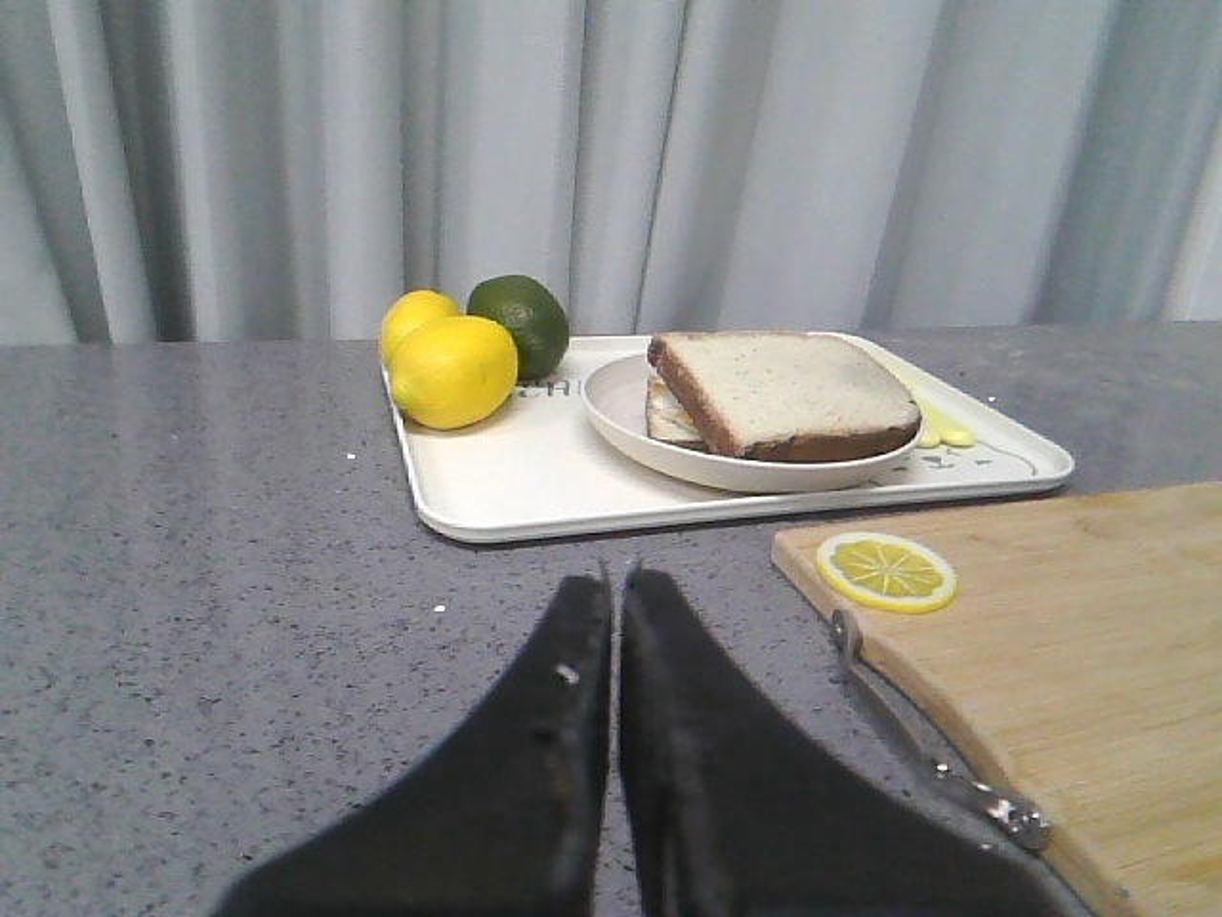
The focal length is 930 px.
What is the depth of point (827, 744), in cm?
32.8
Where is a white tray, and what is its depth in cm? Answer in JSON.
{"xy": [527, 472], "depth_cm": 49.9}
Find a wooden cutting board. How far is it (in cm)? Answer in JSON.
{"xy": [1066, 669], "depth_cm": 35.2}
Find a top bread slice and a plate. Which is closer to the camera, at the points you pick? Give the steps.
Top bread slice: at (770, 396), depth ≈ 50.0 cm
Plate: at (613, 392), depth ≈ 61.1 cm
Compare the depths: 50.0 < 61.1
Closer: top bread slice
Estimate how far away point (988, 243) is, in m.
0.864
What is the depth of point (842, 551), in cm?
41.2
